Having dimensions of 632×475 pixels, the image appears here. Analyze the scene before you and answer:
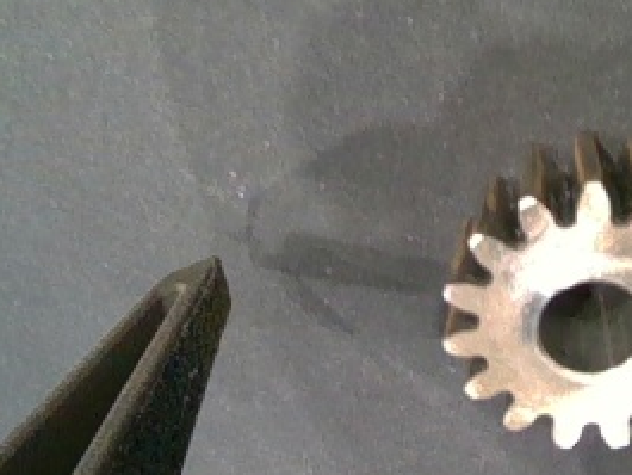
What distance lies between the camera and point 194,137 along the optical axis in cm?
13.5

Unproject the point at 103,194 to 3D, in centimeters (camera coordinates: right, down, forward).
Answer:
(-3.6, -0.7, 14.4)

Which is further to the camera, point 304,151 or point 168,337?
point 304,151

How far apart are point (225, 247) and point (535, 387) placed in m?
0.061

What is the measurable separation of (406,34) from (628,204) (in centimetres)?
4.2

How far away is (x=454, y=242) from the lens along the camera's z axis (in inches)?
5.16

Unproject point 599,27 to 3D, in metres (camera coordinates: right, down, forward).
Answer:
(0.042, -0.031, 0.112)

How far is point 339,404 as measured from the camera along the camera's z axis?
15.1 cm

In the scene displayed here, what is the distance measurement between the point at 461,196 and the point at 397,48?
26 millimetres

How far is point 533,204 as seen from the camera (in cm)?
10.1

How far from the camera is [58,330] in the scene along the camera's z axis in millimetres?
159

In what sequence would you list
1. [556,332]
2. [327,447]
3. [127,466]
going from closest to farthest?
[127,466] → [556,332] → [327,447]

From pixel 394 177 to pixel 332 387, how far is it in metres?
0.045

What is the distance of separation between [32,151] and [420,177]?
0.218 feet

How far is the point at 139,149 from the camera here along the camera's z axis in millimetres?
138

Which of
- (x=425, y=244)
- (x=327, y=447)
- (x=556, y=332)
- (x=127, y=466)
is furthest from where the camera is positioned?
(x=327, y=447)

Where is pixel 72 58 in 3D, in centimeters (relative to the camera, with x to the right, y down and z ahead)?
(-3.8, -2.8, 13.5)

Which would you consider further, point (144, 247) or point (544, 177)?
point (144, 247)

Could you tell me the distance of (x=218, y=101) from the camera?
0.131 meters

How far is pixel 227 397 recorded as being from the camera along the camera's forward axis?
0.157m

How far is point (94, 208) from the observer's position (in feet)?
0.476

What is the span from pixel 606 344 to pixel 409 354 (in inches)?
1.64

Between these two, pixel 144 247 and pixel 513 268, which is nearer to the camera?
pixel 513 268
